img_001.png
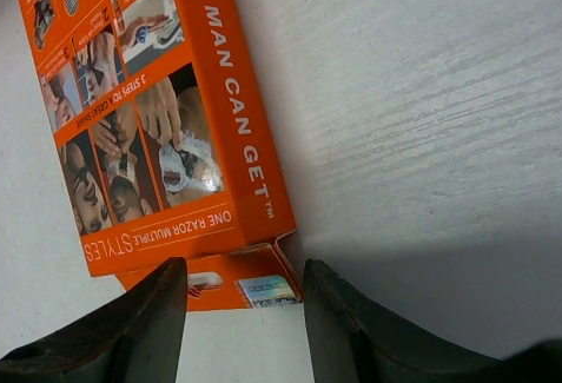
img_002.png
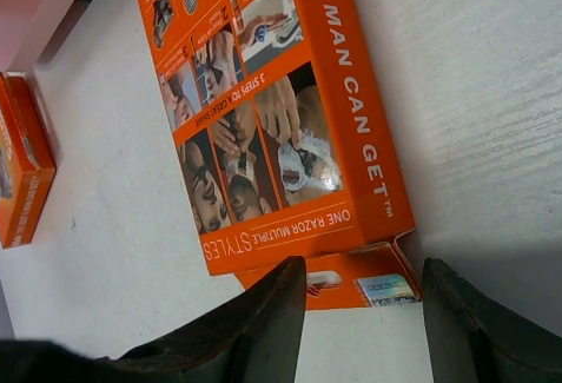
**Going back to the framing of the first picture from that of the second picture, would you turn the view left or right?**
right

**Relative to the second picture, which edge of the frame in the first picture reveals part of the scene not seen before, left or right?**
right

